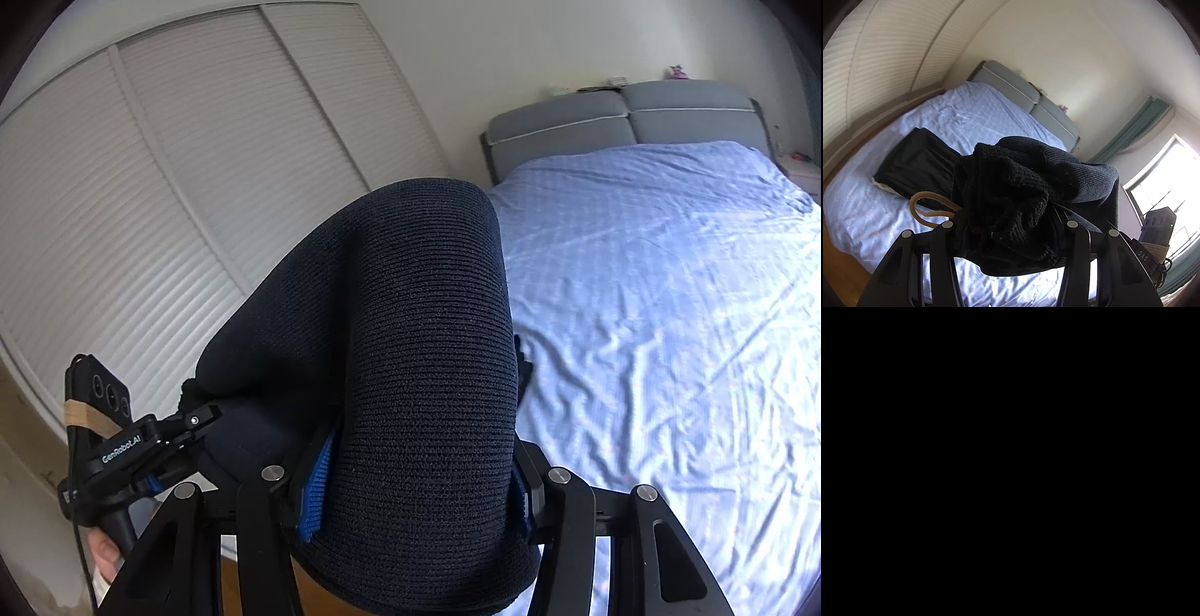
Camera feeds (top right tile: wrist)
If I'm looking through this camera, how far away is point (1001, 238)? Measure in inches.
I'd estimate 3.0 inches.

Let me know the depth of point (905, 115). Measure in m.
The depth is 0.625 meters.

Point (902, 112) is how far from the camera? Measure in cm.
I'd say 126.3 centimeters.

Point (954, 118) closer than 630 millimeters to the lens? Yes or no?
no

